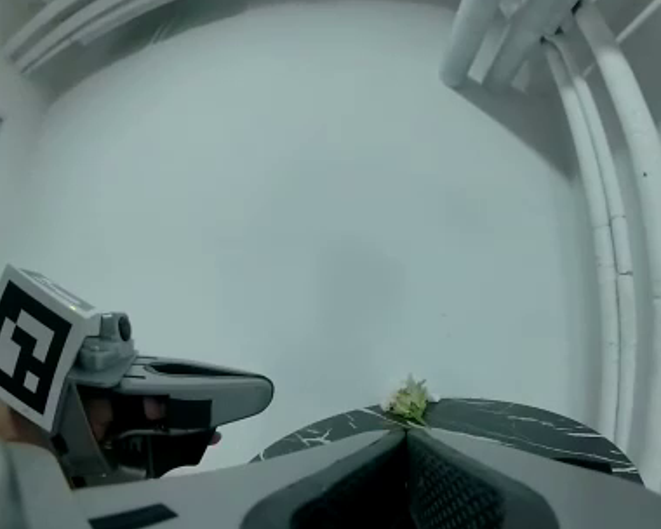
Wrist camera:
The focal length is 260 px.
What distance is point 169,237 from the camera at, in cm?

99.5

what depth is point 547,420 at
In cm, please.

42.6

Depth-wise, which is further back, point 407,406 or point 303,279?

point 303,279

Give the 3D distance separating point 169,237 and point 282,199. In cm, please.

45.9

What's the range from the camera to point 251,441, in cm?

79.6

depth of point 230,446
In cm, please.

79.9

